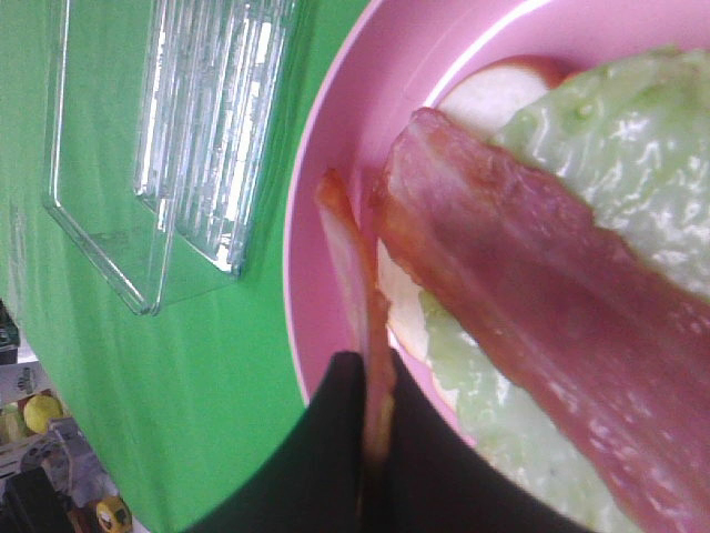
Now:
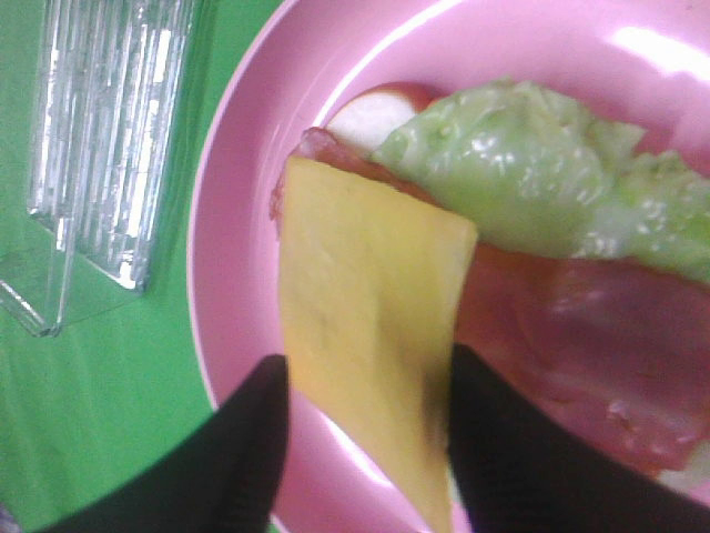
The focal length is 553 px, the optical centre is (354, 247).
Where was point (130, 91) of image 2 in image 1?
[232, 73]
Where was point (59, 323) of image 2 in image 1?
[158, 303]
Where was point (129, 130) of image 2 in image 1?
[230, 112]
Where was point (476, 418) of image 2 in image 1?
on the gripper
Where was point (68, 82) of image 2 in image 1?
[173, 66]
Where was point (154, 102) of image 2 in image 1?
[255, 84]
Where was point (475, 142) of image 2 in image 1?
[625, 123]
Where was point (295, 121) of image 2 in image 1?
[403, 101]
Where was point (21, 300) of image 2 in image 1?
[124, 278]
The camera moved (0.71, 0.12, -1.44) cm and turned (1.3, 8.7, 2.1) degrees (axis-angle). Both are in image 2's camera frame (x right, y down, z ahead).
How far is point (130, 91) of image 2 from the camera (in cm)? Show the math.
In image 1: (232, 73)
Lens distortion: small
With the camera's turn undone = (232, 73) rotated by (-1.3, -8.7, -2.1) degrees = (135, 85)
Disparity in y = 85 - 91 = -6 px, too small to triangulate
Estimated depth ≈ 25.7 cm
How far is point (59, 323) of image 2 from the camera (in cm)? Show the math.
In image 1: (158, 303)
Lens distortion: small
With the camera's turn undone = (158, 303) rotated by (-1.3, -8.7, -2.1) degrees = (59, 329)
Disparity in y = 329 - 323 = 6 px, too small to triangulate
Estimated depth ≈ 23.3 cm
